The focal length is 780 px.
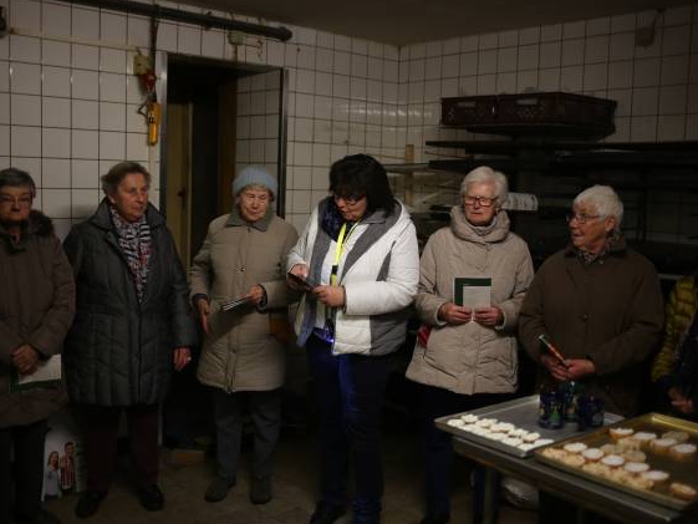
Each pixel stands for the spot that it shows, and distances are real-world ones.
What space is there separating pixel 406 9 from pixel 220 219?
1456 mm

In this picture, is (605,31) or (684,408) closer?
(684,408)

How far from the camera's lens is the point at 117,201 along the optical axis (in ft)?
9.93

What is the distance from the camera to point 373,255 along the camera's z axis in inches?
109

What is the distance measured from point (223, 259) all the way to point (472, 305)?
1062 mm

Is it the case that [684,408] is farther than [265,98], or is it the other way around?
[265,98]

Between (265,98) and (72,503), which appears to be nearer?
(72,503)

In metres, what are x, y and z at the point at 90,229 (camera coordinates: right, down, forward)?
(-1.01, -0.13, 3.03)

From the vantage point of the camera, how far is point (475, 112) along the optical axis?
3890 mm

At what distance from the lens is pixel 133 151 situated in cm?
381

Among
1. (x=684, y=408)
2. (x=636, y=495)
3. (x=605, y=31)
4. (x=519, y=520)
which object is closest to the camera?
(x=636, y=495)

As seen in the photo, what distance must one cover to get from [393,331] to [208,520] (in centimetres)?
113

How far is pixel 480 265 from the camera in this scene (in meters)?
2.86

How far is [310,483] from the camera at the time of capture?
3.55 metres

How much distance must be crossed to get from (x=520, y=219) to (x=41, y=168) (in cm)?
236

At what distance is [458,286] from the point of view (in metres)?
2.85

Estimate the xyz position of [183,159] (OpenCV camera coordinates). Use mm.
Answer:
(-1064, -656, 5010)

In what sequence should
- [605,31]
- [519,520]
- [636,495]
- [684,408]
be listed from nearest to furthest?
[636,495], [684,408], [519,520], [605,31]

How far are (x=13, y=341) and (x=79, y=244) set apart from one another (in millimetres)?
460

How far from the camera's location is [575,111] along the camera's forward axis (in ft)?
11.9

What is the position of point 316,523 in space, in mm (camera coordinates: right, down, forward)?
(-126, 1019, 3044)

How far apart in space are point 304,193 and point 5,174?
203cm

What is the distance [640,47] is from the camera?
149 inches
